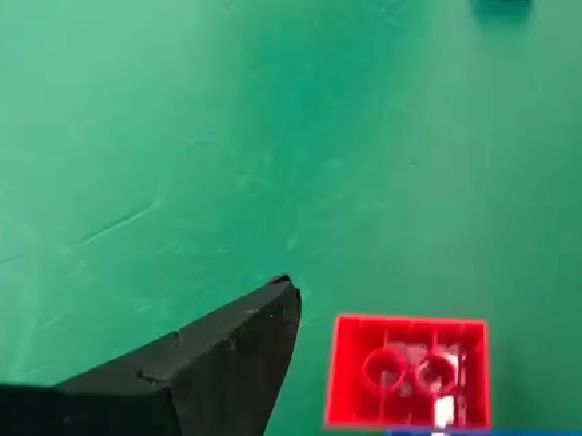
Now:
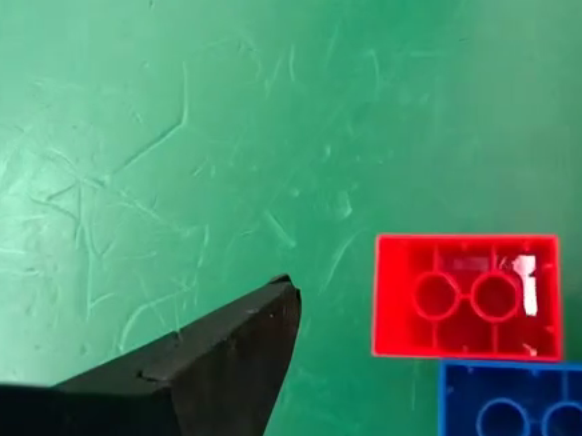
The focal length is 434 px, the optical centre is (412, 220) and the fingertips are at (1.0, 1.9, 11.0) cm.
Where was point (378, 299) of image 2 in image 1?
[334, 372]
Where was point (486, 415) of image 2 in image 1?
out of view
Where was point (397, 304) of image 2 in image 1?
[350, 378]
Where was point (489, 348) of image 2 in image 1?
[429, 418]
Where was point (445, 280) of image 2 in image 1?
[393, 358]
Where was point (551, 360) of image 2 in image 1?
[483, 429]
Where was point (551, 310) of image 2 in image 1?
[481, 385]
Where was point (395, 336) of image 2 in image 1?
[347, 406]
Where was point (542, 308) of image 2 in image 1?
[472, 386]
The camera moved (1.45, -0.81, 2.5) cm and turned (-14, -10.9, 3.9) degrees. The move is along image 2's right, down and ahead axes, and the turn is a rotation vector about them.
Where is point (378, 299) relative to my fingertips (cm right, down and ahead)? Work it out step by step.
In image 1: (334, 372)
Lens distortion: small
With the camera's turn undone = (334, 372) rotated by (14, 10.9, -3.9) degrees = (426, 261)
Parallax in x = 426 - 378 = 48 px
Pixels from centre = 426 - 412 = 14 px
Depth = (focal length * move right - pixels from centre * move ahead) / parallax = (434 * 1.45 - 14 * 2.5) / 48 = (629.3 - 35) / 48 = 594.3 / 48 = 12.4 cm
Right of the camera = (x - centre x) * depth / focal length = (378 - 412) * 12.4 / 434 = -1.0 cm
Down from the camera = (y - centre y) * depth / focal length = (299 - 220) * 12.4 / 434 = 2.3 cm
Offset = (right, down, depth) - fingertips = (-1.0, 2.3, 12.4) - (1.0, 1.9, 11.0) = (-2.0, 0.4, 1.4) cm
Is that point where the fingertips would close? maybe
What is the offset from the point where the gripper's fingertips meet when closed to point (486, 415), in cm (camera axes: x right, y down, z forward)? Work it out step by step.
In image 1: out of view, so can't triangulate
Estimated depth ~ 12.0 cm
Right of the camera = (x - centre x) * depth / focal length = (486 - 412) * 12.0 / 434 = 2.0 cm
Down from the camera = (y - centre y) * depth / focal length = (415 - 220) * 12.0 / 434 = 5.4 cm
Offset = (right, down, depth) - fingertips = (2.0, 5.4, 12.0) - (1.0, 1.9, 11.0) = (1.0, 3.5, 1.0) cm
Is that point where the fingertips would close? no
